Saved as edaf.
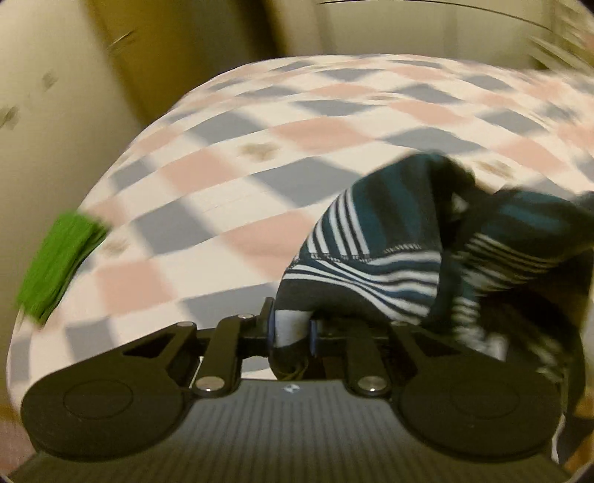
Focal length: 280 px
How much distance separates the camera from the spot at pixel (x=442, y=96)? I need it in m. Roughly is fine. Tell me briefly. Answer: It's about 0.61 metres away.
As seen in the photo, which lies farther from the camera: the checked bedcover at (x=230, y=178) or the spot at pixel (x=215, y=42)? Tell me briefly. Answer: The more distant is the spot at pixel (x=215, y=42).
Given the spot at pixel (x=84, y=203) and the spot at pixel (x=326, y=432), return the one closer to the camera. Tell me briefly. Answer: Should be the spot at pixel (x=326, y=432).
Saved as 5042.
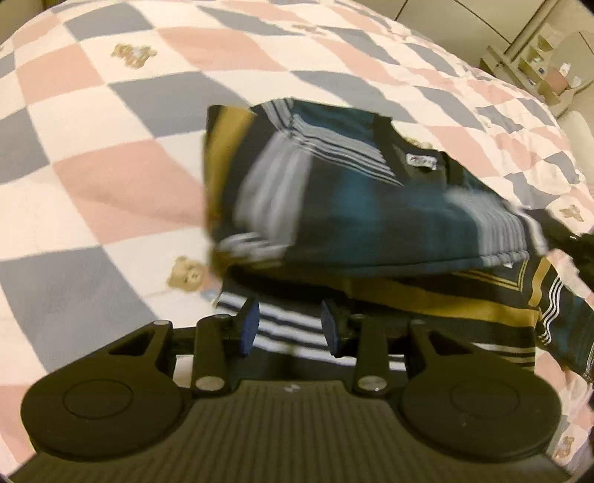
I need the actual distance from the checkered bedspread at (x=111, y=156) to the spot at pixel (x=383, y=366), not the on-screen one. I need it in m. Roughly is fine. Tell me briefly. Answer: approx 0.31 metres
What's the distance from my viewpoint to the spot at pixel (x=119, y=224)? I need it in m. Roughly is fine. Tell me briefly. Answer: It's about 0.23 metres away.
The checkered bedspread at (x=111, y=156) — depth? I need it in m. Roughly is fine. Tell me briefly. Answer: 0.25 metres.
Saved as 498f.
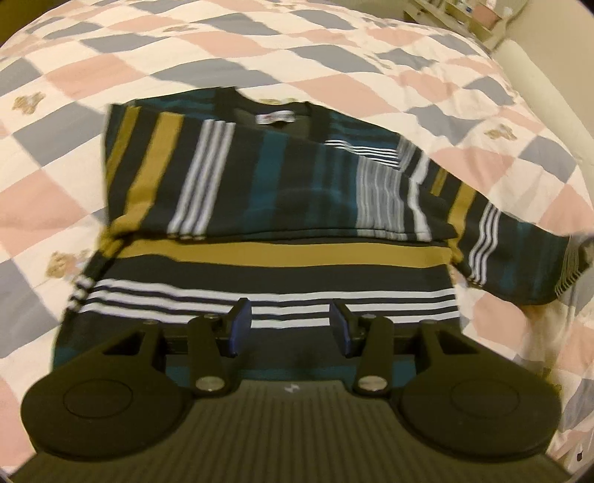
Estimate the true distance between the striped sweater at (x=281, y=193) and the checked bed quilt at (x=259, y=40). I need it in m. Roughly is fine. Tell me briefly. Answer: About 0.42 metres.
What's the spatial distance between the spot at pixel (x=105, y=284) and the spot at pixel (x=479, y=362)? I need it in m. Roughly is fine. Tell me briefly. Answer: Approximately 0.28 metres.
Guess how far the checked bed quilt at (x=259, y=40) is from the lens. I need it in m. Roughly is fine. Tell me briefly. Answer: Estimated at 0.49 metres.
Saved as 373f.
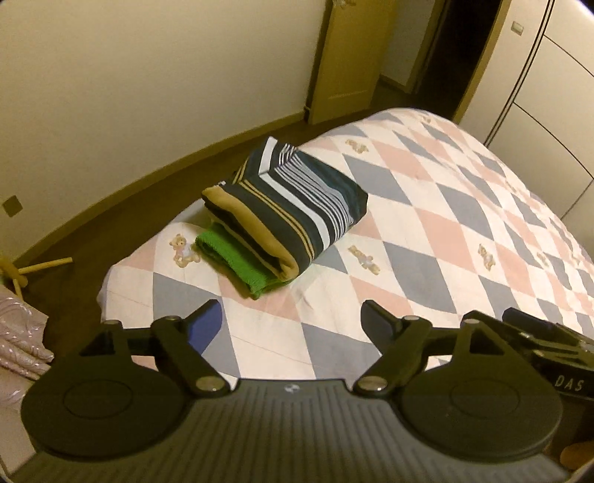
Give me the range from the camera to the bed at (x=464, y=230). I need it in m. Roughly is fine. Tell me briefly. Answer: Looks like 0.63 metres.
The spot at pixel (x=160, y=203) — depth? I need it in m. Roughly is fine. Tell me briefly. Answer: 1.28 metres from the camera.
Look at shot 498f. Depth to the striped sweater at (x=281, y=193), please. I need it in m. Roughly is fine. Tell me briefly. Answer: Maybe 0.31 metres.
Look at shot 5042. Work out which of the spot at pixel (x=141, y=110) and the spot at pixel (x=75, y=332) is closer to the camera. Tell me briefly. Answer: Closer: the spot at pixel (x=75, y=332)
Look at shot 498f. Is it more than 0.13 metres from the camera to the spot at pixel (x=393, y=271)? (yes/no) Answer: yes
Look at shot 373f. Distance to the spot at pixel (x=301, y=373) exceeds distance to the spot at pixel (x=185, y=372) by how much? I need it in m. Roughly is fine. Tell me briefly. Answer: By about 0.32 metres.
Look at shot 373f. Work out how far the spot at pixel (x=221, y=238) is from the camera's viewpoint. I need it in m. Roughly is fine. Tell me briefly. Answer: The spot at pixel (x=221, y=238) sits about 0.47 metres away.
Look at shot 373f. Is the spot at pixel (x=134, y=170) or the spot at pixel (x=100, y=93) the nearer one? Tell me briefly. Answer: The spot at pixel (x=100, y=93) sits closer.
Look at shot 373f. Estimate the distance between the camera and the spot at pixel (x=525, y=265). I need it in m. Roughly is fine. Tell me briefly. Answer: Maybe 0.62 metres.
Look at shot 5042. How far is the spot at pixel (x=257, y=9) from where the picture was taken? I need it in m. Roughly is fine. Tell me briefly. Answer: It's roughly 0.47 metres from the lens.
